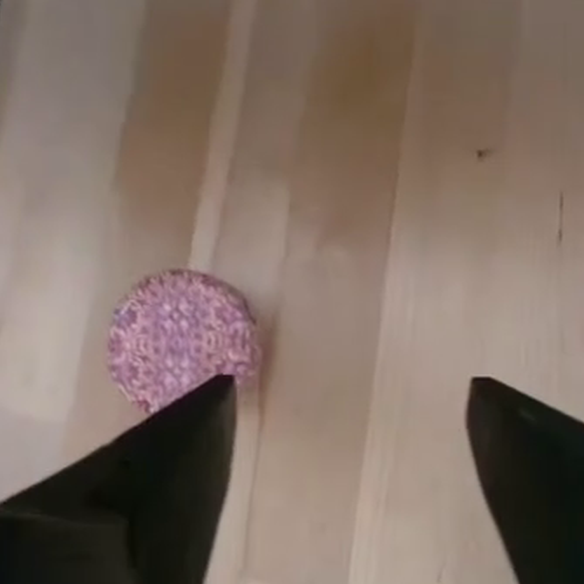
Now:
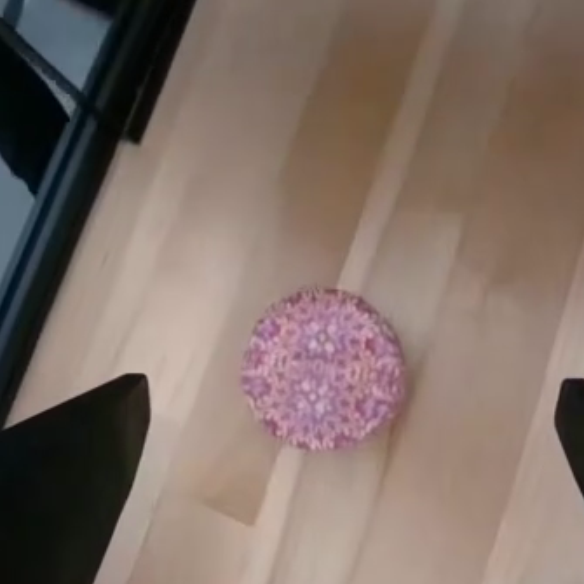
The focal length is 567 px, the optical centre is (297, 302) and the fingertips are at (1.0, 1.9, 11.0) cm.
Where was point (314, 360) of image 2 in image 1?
[173, 337]
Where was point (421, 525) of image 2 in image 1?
[299, 464]
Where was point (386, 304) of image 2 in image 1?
[231, 274]
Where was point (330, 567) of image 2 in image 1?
[228, 519]
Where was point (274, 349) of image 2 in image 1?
[134, 335]
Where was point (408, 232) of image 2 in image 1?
[244, 205]
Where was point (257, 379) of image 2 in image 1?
[123, 365]
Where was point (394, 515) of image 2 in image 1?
[274, 462]
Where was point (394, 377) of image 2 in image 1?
[246, 339]
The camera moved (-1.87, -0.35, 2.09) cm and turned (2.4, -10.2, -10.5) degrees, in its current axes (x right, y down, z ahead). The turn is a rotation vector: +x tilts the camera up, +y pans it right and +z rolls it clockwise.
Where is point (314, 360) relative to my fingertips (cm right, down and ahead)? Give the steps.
In image 1: (173, 337)
Lens distortion: small
With the camera's turn undone = (173, 337) rotated by (-2.4, 10.2, 10.5) degrees = (269, 346)
Disparity in x = 269 − 314 = -45 px
Pixels from centre = 269 − 297 = -28 px
Depth = (focal length × move right − pixels from centre × move ahead) / disparity = (567 × (-1.87) − (-28) × 2.09) / (-45) = (-1060.29 − (-58.52)) / (-45) = -1001.77 / (-45) = 22.3 cm
Right of the camera = (x − centre x) × depth / focal length = (314 − 297) × 22.3 / 567 = 0.7 cm
Down from the camera = (y − centre y) × depth / focal length = (360 − 302) × 22.3 / 567 = 2.3 cm
From the fingertips = (right, down, depth) − fingertips = (0.7, 2.3, 22.3) − (1.0, 1.9, 11.0) = (-0.3, 0.4, 11.3) cm
If I closed now, would that point be between the fingertips? no
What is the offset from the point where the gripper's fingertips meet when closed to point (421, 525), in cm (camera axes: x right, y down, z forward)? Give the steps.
In image 1: (299, 464)
Lens distortion: small
With the camera's turn undone = (299, 464) rotated by (-2.4, 10.2, 10.5) degrees = (368, 499)
Disparity in x = 368 − 421 = -53 px
Pixels from centre = 368 − 297 = 71 px
Depth = (focal length × move right − pixels from centre × move ahead) / disparity = (567 × (-1.87) − 71 × 2.09) / (-53) = (-1060.29 − 148.39) / (-53) = -1208.68 / (-53) = 22.8 cm
Right of the camera = (x − centre x) × depth / focal length = (421 − 297) × 22.8 / 567 = 5.0 cm
Down from the camera = (y − centre y) × depth / focal length = (525 − 302) × 22.8 / 567 = 9.0 cm
From the fingertips = (right, down, depth) − fingertips = (5.0, 9.0, 22.8) − (1.0, 1.9, 11.0) = (4.0, 7.1, 11.8) cm
If I closed now, would that point be between the fingertips? no
